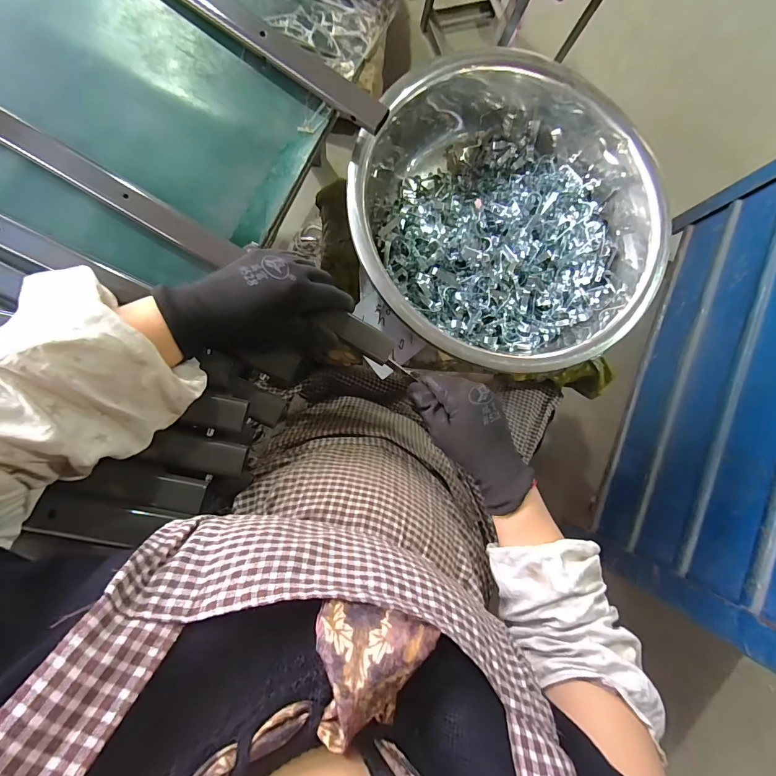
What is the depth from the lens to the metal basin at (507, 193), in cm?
48.4
